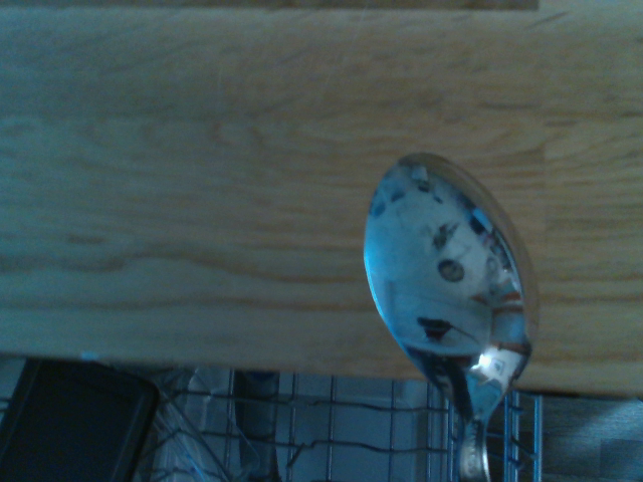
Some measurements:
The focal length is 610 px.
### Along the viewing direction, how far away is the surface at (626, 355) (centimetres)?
21.3 centimetres

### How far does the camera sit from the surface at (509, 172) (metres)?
0.227 metres

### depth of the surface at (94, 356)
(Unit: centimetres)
22.6 centimetres

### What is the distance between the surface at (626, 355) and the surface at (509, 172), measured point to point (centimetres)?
7.6 centimetres

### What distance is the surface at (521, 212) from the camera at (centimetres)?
22.4 centimetres

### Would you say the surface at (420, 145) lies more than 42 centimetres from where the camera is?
no

